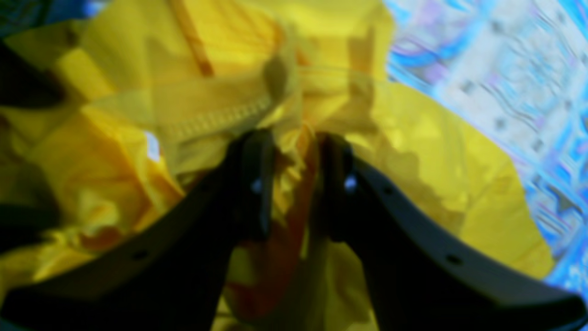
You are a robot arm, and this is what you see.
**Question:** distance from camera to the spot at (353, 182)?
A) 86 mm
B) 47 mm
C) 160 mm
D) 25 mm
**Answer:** A) 86 mm

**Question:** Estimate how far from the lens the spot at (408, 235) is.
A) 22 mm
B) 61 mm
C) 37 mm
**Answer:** B) 61 mm

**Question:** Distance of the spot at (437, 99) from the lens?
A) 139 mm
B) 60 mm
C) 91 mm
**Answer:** A) 139 mm

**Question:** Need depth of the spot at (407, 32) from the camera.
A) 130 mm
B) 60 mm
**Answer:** A) 130 mm

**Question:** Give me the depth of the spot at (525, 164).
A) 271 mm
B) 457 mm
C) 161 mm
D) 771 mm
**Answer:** C) 161 mm

